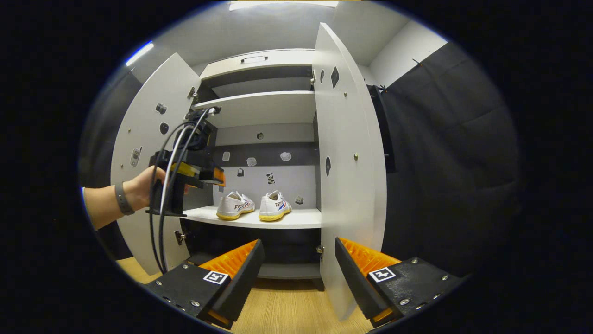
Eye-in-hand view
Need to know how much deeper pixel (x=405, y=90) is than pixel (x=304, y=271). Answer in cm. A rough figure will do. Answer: 30 cm
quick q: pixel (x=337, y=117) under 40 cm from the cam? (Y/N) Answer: Y
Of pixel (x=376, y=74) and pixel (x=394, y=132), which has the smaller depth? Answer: Pixel (x=394, y=132)
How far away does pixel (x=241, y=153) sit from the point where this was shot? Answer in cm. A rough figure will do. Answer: 67 cm
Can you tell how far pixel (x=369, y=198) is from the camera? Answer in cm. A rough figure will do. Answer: 13 cm
